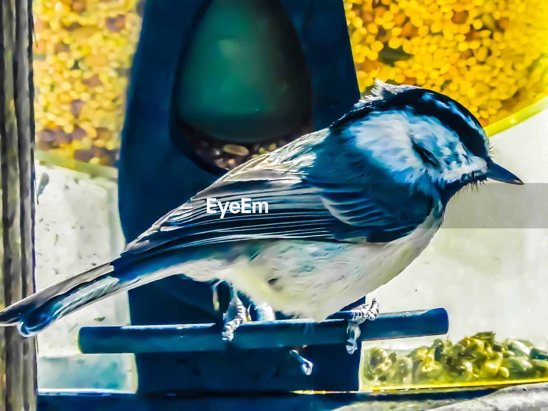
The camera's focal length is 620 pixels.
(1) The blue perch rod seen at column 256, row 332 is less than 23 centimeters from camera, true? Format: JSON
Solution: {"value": true}
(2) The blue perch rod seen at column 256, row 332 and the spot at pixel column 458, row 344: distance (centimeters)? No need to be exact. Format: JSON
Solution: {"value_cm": 5}
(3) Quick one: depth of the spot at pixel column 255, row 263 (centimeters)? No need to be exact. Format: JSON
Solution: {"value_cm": 15}
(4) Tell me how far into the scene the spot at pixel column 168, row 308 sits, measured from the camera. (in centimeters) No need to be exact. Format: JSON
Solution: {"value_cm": 15}
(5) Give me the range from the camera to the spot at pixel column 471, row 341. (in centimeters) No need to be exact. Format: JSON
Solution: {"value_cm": 16}
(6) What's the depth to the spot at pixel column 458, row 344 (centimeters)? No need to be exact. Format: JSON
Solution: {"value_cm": 16}
